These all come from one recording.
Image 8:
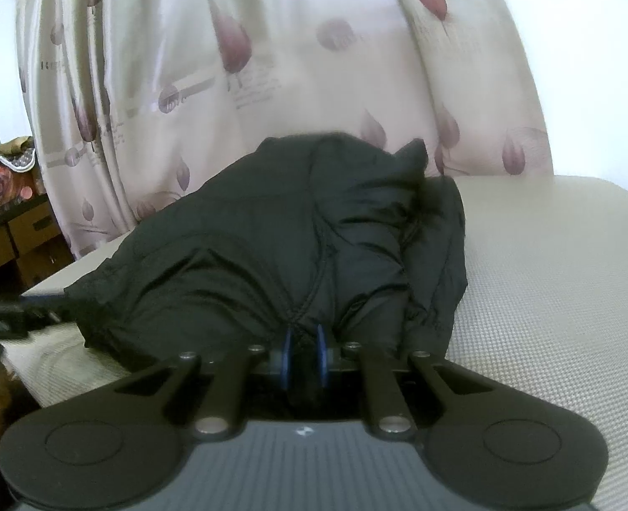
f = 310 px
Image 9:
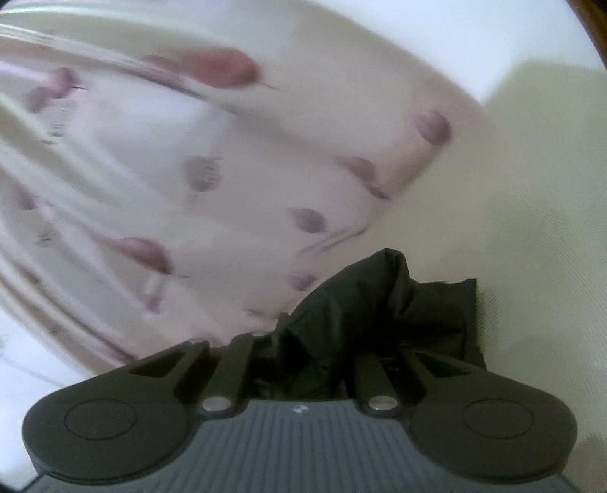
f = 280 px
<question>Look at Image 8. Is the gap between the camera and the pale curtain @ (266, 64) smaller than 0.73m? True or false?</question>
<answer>True.</answer>
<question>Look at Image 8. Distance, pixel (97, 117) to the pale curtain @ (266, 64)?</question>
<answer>The 3D distance between pixel (97, 117) and the pale curtain @ (266, 64) comes to 0.549m.</answer>
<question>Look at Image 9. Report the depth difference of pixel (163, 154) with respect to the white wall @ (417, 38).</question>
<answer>The additional distance from the camera to pixel (163, 154), beyond the white wall @ (417, 38), is 0.157m.</answer>
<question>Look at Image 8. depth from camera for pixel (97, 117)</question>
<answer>Seen from the camera, pixel (97, 117) lies at a depth of 0.673m.</answer>
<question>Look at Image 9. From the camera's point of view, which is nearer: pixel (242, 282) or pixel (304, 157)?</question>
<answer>Between pixel (242, 282) and pixel (304, 157), the one closer to the camera is pixel (304, 157).</answer>
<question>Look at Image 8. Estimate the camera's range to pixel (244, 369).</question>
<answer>Looking through the camera, pixel (244, 369) is about 0.075m away.</answer>
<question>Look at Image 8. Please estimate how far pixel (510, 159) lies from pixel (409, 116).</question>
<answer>The Euclidean distance from pixel (510, 159) to pixel (409, 116) measures 0.218m.</answer>
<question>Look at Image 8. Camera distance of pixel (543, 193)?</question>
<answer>The estimated depth of pixel (543, 193) from the camera is 0.387m.</answer>
